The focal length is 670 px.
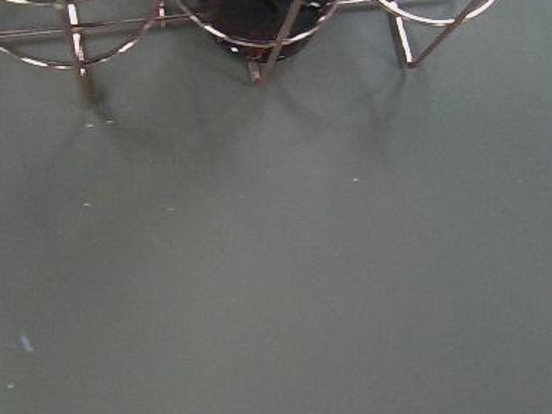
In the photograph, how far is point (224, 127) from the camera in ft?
1.157

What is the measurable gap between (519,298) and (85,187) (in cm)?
23.8

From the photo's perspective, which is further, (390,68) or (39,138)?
(390,68)

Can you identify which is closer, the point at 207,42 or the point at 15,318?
the point at 15,318

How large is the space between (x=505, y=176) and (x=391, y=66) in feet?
0.292

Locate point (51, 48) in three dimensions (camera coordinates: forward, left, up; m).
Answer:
(0.343, 0.116, 0.082)

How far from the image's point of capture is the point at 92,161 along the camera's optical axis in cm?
33.7

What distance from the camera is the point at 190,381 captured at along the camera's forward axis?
0.326 meters

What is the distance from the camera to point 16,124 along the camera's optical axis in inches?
13.14

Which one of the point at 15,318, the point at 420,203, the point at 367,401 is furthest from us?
the point at 420,203

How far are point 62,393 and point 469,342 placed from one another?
20.8 centimetres

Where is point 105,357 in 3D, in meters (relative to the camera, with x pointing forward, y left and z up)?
(0.321, 0.082, -0.072)

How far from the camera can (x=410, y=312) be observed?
353mm

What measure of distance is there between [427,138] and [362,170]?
0.141 feet

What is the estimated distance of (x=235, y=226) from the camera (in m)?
0.344

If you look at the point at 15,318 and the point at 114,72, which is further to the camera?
the point at 114,72

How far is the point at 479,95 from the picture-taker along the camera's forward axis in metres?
0.384

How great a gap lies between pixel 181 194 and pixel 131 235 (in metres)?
0.032

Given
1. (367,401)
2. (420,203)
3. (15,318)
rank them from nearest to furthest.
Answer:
(15,318)
(367,401)
(420,203)

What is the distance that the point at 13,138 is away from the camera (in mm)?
332

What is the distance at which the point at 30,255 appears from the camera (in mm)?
324

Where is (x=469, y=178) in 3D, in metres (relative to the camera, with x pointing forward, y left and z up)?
(0.373, -0.108, 0.016)

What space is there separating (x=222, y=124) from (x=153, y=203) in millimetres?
56
